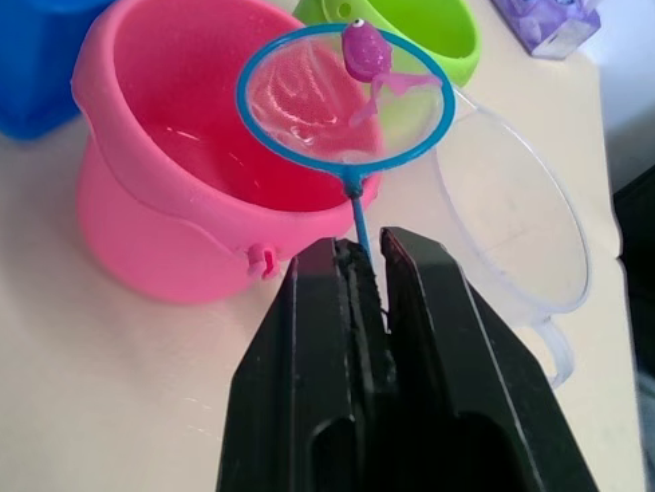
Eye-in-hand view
(1) pixel (595, 71) further from lens than the pink fish seen at (366, 50)
(yes/no)
Solution: Yes.
(2) pixel (184, 138) further from lens than pixel (284, 295)
(yes/no)
Solution: Yes.
(3) pixel (330, 244) further from lens than pixel (422, 115)
(yes/no)
Solution: No.
(4) pixel (38, 272) further from lens than pixel (524, 365)
(yes/no)
Solution: Yes.
(5) Distance of pixel (422, 115) relative to the pink fish seen at (366, 50) (cm)? Digits only.
Solution: 3.1
